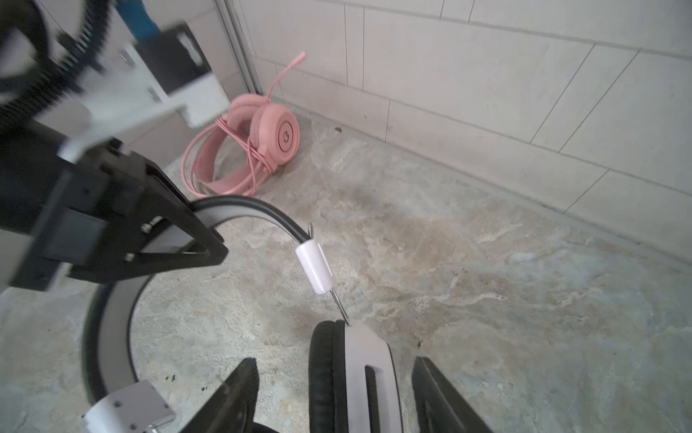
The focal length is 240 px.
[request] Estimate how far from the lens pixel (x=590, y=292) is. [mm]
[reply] Roughly 318 mm
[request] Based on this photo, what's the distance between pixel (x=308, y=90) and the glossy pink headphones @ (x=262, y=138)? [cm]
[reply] Roughly 22.5 cm
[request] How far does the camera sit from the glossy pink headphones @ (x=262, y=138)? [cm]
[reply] Roughly 42.4 cm
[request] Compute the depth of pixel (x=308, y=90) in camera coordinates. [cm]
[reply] Roughly 57.0 cm
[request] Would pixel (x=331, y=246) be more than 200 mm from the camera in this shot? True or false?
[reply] True
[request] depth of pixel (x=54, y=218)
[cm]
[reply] Roughly 11.4 cm
